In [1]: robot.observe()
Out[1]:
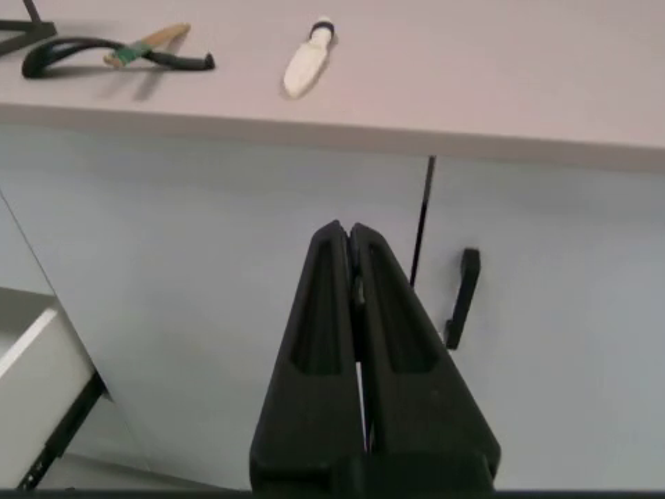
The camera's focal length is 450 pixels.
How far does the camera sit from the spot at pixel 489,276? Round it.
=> 39 cm
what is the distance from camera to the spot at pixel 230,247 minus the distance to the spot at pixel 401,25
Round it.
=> -11 cm
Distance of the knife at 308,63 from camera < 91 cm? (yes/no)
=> Yes
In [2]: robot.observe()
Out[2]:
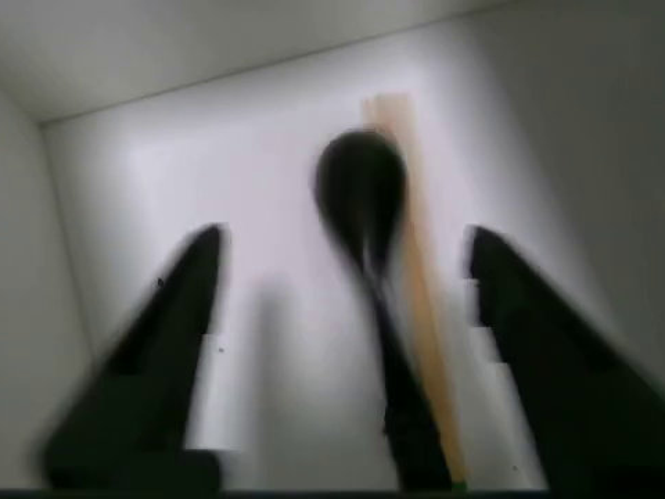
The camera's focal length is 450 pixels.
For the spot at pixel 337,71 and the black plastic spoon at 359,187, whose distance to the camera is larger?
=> The spot at pixel 337,71
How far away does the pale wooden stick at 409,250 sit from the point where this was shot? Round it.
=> 20 cm
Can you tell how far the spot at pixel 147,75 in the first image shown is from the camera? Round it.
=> 38 cm
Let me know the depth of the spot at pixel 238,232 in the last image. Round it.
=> 19 cm
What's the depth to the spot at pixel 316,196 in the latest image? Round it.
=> 19 cm
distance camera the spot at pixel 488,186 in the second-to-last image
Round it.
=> 34 cm
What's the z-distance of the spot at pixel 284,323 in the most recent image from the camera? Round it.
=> 19 cm
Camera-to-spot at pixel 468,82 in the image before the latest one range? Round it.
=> 36 cm
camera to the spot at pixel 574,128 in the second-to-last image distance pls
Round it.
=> 30 cm
